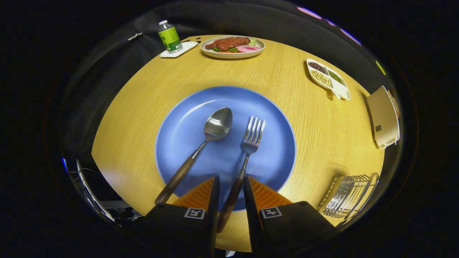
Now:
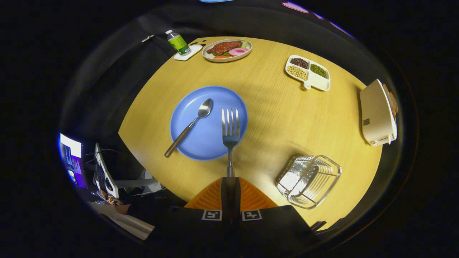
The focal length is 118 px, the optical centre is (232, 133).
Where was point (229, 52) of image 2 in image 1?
[237, 48]
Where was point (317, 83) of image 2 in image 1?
[340, 91]
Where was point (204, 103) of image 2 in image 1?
[216, 115]
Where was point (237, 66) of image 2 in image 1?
[251, 65]
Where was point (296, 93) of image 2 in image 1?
[326, 103]
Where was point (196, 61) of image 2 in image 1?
[191, 57]
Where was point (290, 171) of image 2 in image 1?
[335, 195]
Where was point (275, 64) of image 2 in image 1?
[294, 67]
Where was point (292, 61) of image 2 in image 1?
[310, 65]
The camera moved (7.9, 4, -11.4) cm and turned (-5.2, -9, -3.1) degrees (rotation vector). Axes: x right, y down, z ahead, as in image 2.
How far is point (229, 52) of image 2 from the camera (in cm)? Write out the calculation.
In image 1: (237, 48)
Lens distortion: too large to triangulate
Depth by eye ≈ 34.2 cm
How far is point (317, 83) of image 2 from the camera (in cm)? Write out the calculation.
In image 1: (340, 91)
Lens distortion: too large to triangulate
Depth by eye ≈ 24.8 cm
